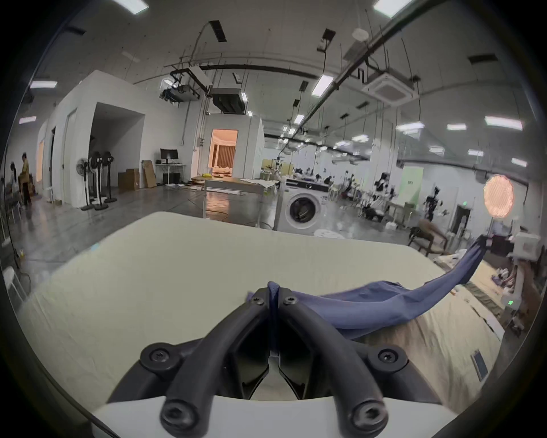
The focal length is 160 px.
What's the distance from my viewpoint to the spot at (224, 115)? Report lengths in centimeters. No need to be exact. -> 572 centimeters
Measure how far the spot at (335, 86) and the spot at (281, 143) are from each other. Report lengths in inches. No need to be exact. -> 181 inches
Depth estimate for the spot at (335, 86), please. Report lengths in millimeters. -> 3267 millimeters
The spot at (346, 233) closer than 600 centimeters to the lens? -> yes
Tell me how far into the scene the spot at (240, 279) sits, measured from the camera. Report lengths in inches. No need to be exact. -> 19 inches
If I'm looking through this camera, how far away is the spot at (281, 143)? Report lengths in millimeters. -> 7674 millimeters
